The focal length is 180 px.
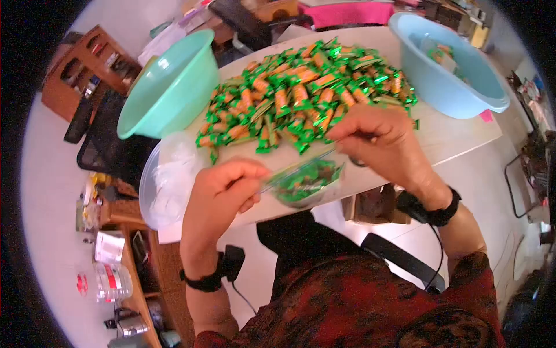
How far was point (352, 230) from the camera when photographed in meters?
1.01

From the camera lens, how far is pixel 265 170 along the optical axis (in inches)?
8.13

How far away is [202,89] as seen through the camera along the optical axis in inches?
17.99

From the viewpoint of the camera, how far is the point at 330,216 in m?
1.04

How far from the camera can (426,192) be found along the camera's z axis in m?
0.15

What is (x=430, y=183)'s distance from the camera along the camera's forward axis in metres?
0.15

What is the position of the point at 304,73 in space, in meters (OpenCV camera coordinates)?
(0.026, -0.226, 0.313)

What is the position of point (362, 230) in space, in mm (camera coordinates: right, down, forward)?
(428, 281, 988)

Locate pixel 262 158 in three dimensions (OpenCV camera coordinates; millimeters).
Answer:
(-64, -56, 388)

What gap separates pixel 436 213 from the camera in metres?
0.18

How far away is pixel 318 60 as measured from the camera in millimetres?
319

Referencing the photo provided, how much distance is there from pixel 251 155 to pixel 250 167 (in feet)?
0.69

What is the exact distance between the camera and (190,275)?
7.20 inches
